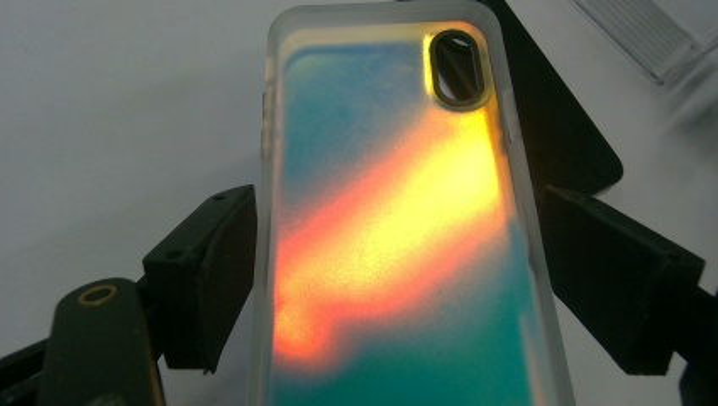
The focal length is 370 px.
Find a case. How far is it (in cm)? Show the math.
Position in the image: (405, 305)
Opposite edges: (260, 204), (532, 202)
Size in pixels = √((532 − 260)² + (204 − 202)²) = 272 px
Actual size ≈ 6.5 cm
Distance from the camera = focal length × actual size ÷ size in pixels = 370 × 6.5 ÷ 272 = 8.8 cm
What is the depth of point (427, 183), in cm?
9.0
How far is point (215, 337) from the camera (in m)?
0.074
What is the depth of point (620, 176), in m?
0.209
